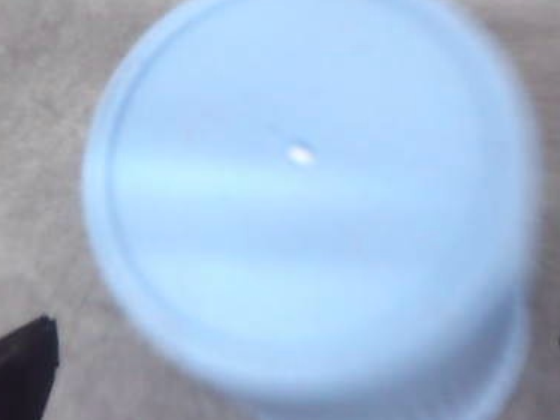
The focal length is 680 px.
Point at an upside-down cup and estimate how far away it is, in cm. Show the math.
Pixel: (310, 216)
Opposite edges: (203, 381), (471, 20)
Apparent size = √((471 − 203)² + (381 − 20)²) = 450 px
Real size ≈ 5.5 cm
Distance = focal length × real size ÷ apparent size = 680 × 5.5 ÷ 450 = 8.3 cm
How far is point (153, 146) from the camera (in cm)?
8.7
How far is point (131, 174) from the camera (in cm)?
8.6
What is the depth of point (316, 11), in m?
0.091
